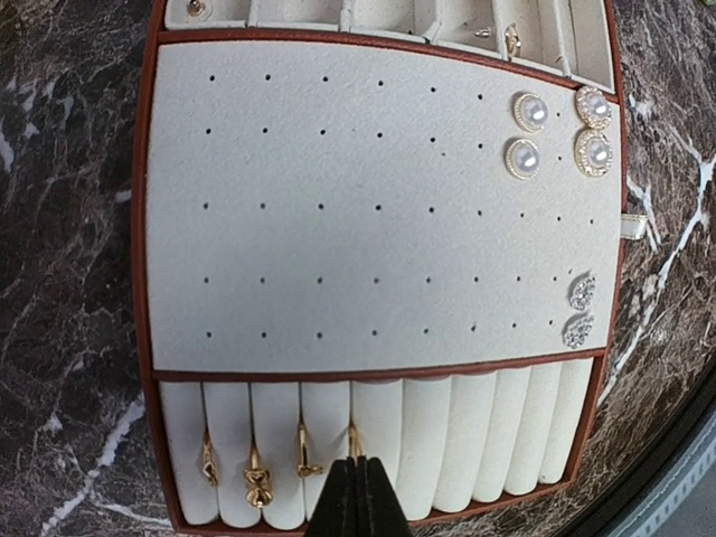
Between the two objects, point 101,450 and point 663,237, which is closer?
point 101,450

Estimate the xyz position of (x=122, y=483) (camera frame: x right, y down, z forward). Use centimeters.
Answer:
(-9.0, 8.5, 11.8)

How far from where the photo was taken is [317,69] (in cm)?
8.9

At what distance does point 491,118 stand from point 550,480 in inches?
5.37

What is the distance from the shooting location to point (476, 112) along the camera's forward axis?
97 millimetres

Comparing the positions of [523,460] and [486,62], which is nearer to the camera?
[486,62]

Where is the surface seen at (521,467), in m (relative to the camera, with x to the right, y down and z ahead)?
(0.064, 0.073, 0.119)

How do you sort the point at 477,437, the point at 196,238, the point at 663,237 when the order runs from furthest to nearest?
the point at 663,237 → the point at 477,437 → the point at 196,238

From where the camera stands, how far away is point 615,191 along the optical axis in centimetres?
10.7

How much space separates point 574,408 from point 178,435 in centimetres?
13.6

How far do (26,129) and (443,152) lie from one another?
139mm

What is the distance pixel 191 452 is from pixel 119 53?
129mm

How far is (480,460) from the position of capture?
115 millimetres

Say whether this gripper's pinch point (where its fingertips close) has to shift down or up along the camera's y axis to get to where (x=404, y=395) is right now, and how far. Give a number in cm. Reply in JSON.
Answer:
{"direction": "up", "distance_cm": 1.8}

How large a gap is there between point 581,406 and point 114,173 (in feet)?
0.600

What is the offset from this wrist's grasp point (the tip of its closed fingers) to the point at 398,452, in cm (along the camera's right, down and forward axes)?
(1.3, 0.2, 1.6)

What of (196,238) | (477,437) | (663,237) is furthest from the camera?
(663,237)

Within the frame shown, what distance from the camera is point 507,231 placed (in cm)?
10.3

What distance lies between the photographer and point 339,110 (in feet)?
0.299

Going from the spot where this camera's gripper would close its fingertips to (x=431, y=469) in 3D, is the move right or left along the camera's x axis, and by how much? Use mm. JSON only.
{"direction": "right", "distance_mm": 24}

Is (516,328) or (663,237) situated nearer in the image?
(516,328)

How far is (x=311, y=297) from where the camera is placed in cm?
9.7

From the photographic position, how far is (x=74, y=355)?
10.9 cm

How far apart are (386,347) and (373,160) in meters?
0.049

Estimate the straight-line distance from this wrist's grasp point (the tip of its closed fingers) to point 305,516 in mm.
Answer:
36

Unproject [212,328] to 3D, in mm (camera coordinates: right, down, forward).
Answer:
(-35, 15, 94)

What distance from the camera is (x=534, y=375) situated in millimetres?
113
